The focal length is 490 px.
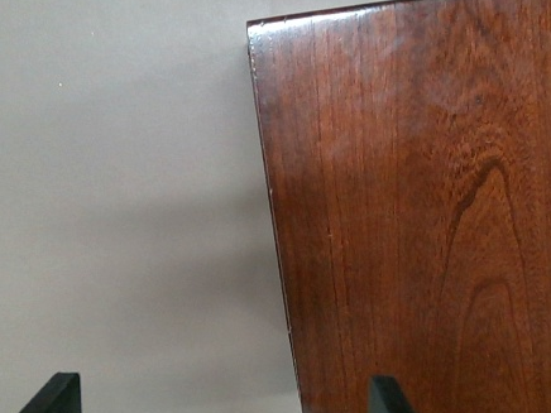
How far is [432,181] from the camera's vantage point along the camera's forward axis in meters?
0.34

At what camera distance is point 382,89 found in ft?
1.08

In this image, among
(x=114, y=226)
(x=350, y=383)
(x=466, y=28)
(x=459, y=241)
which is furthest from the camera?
(x=114, y=226)

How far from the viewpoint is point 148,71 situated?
1.683 feet

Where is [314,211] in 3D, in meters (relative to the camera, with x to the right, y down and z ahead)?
(0.027, 0.003, 0.345)

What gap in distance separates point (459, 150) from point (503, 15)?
0.09m

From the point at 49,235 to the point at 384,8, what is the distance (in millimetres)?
433

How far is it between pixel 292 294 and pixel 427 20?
0.21m

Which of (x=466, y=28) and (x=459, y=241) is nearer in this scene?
(x=466, y=28)

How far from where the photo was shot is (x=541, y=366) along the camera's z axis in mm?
389

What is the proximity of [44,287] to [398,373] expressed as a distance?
0.41m

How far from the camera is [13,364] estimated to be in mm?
584

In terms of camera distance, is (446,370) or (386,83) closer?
(386,83)

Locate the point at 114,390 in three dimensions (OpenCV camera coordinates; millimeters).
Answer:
(-201, 230, 602)

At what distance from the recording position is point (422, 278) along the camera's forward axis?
0.36 m

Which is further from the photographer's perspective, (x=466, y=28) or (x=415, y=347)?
(x=415, y=347)

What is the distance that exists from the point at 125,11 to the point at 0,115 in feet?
0.58

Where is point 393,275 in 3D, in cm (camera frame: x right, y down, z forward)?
(8.6, 5.1, 36.1)

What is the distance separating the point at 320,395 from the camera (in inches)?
15.07

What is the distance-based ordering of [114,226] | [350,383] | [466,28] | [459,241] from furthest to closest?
[114,226] → [350,383] → [459,241] → [466,28]

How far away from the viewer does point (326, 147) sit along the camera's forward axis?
0.33 meters

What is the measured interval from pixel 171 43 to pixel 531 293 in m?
0.41

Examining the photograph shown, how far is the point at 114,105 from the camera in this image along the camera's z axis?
519 mm
